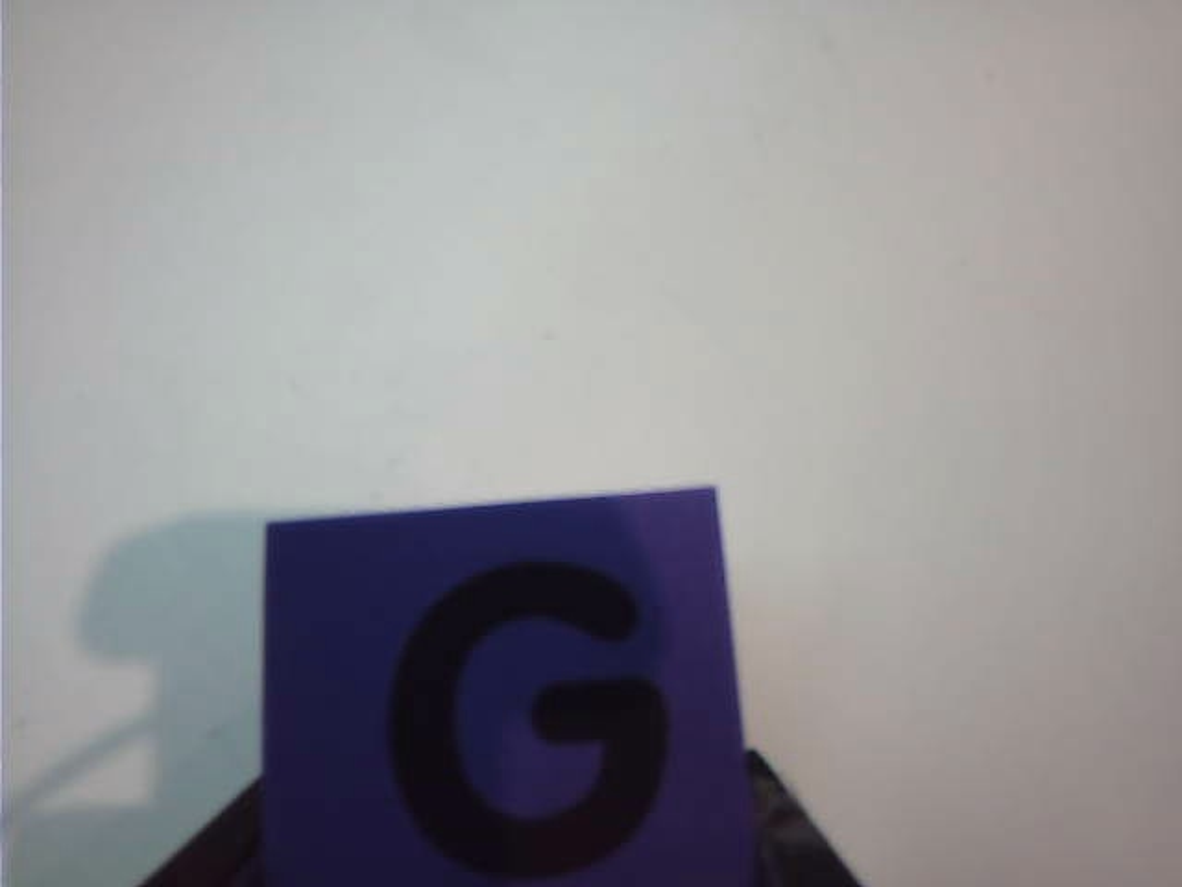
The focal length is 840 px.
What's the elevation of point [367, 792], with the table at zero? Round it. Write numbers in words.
eight centimetres
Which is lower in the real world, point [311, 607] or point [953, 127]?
point [953, 127]
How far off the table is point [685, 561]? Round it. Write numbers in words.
eight centimetres
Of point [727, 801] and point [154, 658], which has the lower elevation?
point [154, 658]
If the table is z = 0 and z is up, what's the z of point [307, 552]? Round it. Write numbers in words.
eight centimetres
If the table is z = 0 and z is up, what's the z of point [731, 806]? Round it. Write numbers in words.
eight centimetres
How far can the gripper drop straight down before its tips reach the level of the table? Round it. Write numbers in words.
six centimetres
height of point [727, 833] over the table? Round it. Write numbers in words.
eight centimetres
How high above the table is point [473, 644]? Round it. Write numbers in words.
eight centimetres
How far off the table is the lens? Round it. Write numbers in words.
seventeen centimetres
